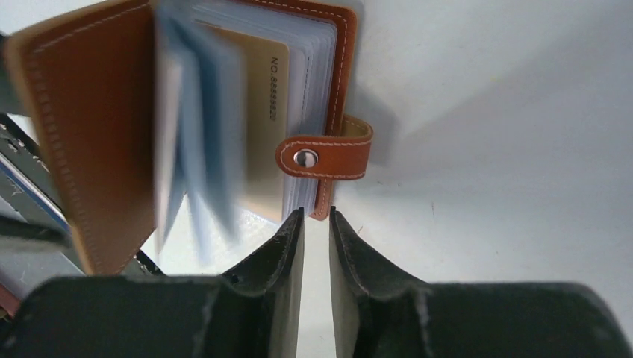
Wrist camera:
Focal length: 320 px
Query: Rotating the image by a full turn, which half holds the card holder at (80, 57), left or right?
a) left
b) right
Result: a
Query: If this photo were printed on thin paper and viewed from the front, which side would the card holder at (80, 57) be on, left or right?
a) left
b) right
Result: a
